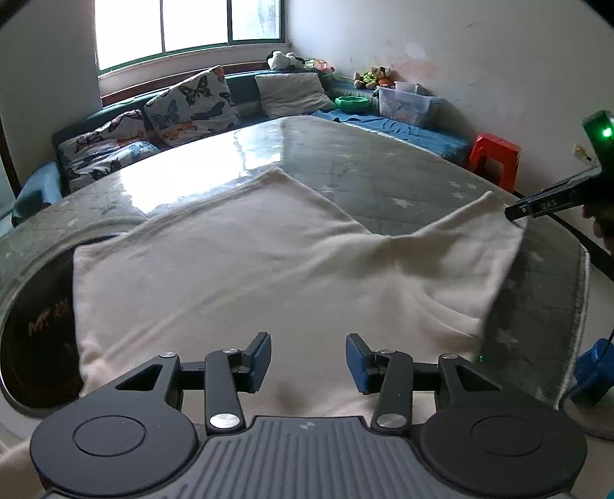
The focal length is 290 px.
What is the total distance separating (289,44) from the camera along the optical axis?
2428mm

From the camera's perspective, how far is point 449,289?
0.21 metres

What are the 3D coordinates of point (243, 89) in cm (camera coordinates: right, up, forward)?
(-50.0, 137.8, 181.0)

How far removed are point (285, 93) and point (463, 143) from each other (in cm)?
137.5

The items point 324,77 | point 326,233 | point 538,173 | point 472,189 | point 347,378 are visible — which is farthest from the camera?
point 324,77

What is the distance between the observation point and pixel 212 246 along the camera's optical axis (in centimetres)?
25.5

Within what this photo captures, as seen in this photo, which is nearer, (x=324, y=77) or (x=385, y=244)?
(x=385, y=244)

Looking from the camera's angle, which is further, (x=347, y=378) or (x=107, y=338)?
(x=107, y=338)

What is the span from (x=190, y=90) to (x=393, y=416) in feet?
6.77

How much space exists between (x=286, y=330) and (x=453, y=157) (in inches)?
63.56

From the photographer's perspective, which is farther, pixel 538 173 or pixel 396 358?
pixel 538 173

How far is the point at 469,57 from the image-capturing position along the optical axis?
1.30 m

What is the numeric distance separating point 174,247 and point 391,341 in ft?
0.70

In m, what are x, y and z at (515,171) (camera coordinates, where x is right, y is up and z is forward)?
(1.230, 0.588, 1.290)

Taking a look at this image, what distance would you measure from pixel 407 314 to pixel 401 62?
2.37m

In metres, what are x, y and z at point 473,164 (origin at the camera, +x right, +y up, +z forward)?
(0.997, 0.640, 1.429)

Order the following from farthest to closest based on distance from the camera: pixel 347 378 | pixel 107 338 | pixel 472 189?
pixel 472 189 → pixel 107 338 → pixel 347 378

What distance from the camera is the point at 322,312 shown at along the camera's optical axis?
0.20m

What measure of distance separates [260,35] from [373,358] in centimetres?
340.6

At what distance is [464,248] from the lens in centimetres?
25.1

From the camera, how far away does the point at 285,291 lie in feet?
0.70

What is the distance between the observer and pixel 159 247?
0.26 meters

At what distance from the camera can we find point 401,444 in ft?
0.17
